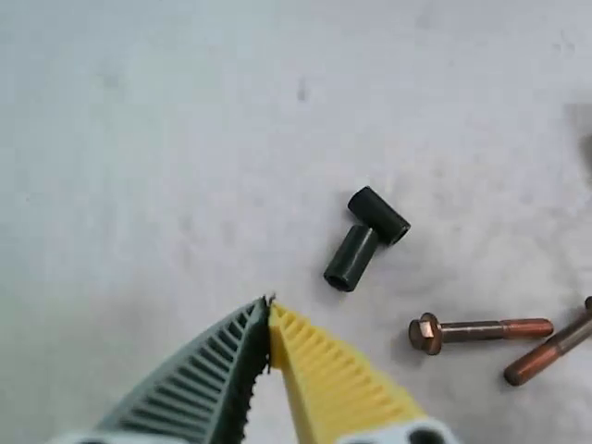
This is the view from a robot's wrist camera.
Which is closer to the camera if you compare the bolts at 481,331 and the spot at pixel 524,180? The bolts at 481,331.
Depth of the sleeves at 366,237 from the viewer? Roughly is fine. 219 millimetres.
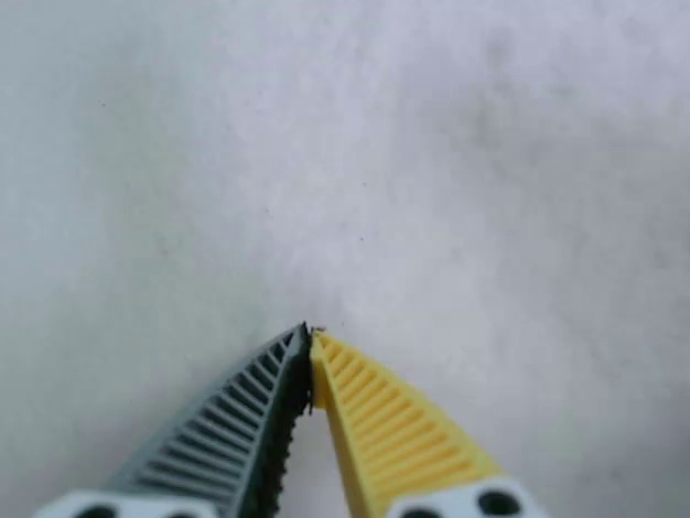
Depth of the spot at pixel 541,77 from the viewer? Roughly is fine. 159 millimetres.
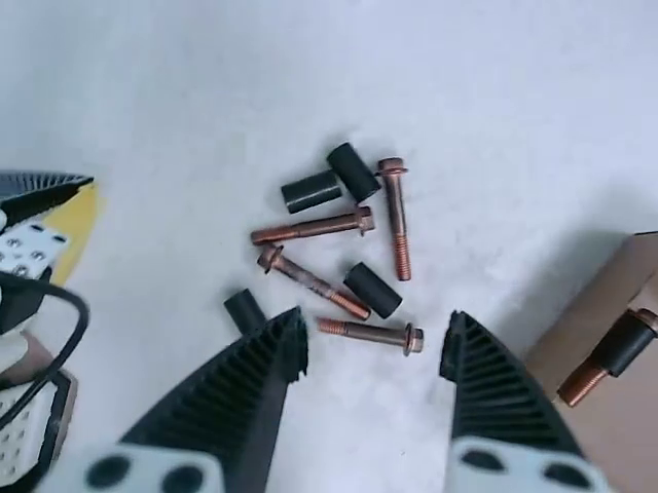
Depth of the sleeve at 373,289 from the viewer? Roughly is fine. 262 millimetres.
